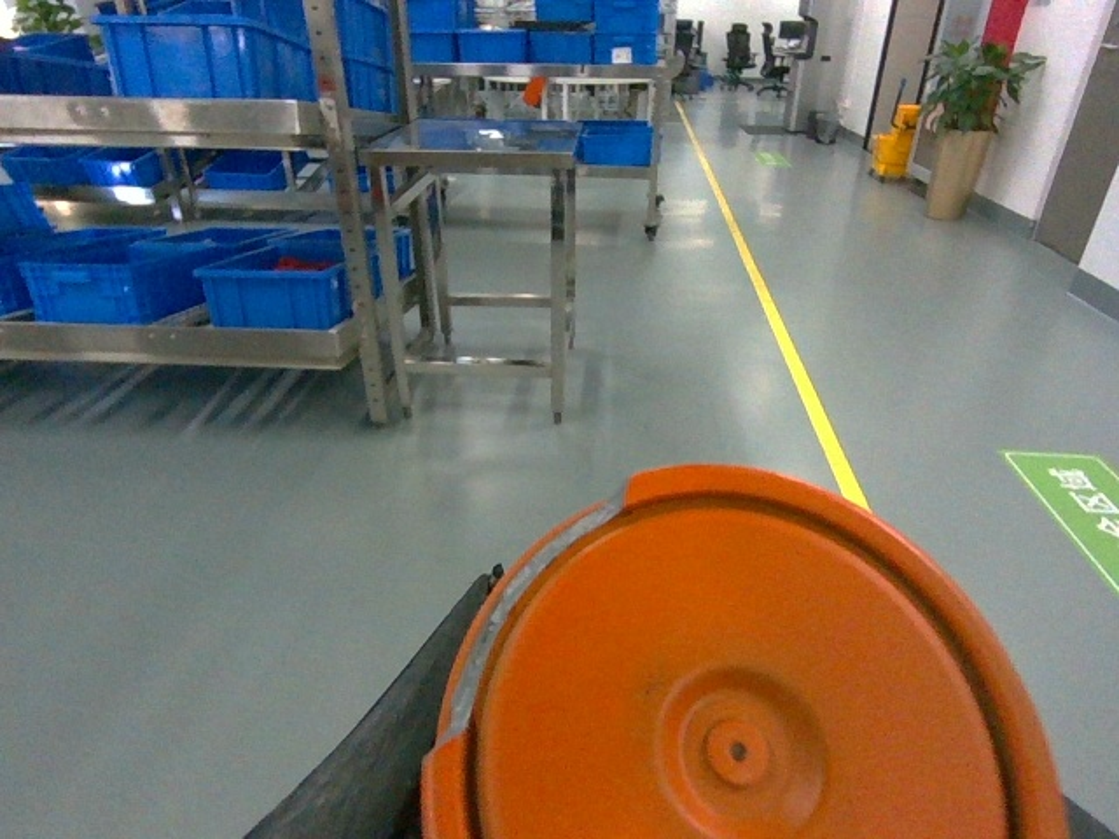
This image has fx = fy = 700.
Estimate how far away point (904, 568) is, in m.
0.070
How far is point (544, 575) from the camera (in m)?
0.076
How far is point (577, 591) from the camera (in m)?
0.076
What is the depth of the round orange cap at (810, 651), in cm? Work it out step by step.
Actual size ≈ 5.5 cm
Endpoints: (458, 651), (1004, 651)
Size in the image = 1004 - 458 = 546 px
Distance from the camera = focal length * actual size / size in the image = 700 * 5.5 / 546 = 7.1 cm
